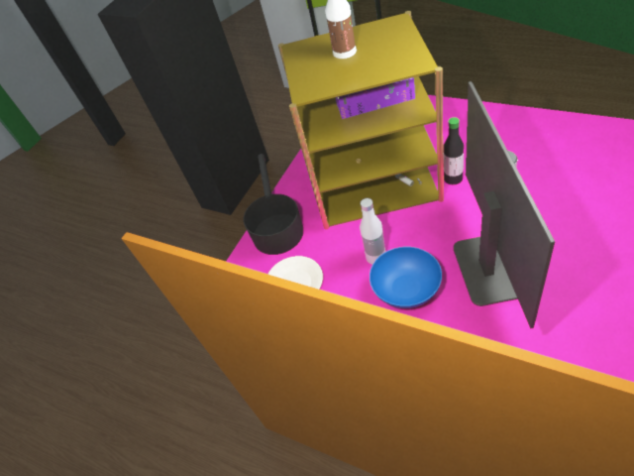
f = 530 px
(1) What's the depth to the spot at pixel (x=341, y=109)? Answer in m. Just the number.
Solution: 1.43
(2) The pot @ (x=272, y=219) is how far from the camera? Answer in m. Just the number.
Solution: 1.70
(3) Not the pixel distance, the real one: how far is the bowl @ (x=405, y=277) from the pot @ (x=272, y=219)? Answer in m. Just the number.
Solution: 0.49
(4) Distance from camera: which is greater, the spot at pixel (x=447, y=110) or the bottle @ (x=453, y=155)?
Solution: spot at pixel (x=447, y=110)
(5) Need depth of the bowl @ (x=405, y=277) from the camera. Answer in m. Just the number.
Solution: 1.46
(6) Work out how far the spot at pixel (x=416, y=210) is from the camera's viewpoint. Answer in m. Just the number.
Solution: 1.61
